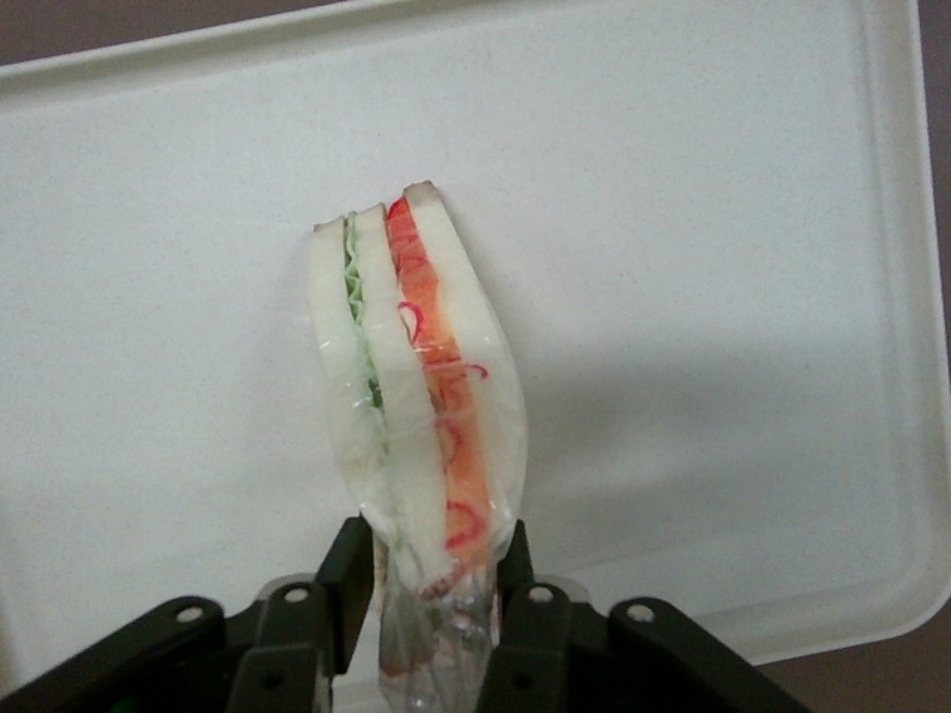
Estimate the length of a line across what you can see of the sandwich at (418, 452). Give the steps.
True size ≈ 4.8 cm
Edges: (337, 466), (526, 434)
Apparent size = √((526 − 337)² + (466 − 434)²) = 192 px
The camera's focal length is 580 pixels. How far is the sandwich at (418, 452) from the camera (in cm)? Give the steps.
Depth = focal length × true size ÷ apparent size = 580 × 4.8 ÷ 192 = 14.5 cm
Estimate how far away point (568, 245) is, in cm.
21.2
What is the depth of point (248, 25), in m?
0.199
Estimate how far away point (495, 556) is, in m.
0.132
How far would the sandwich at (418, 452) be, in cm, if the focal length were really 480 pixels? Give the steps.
Depth = focal length × true size ÷ apparent size = 480 × 4.8 ÷ 192 = 12.0 cm
